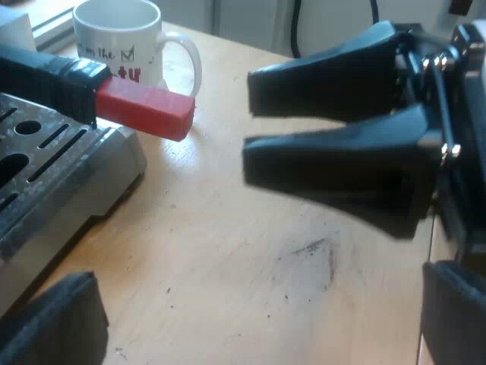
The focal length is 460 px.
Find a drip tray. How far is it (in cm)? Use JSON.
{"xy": [68, 163], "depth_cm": 32.8}
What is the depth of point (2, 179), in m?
0.325
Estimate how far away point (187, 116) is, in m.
0.227
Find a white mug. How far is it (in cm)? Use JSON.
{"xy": [121, 38], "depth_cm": 41.2}
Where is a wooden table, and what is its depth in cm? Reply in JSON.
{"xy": [228, 250], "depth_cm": 36.1}
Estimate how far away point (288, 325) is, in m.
0.318
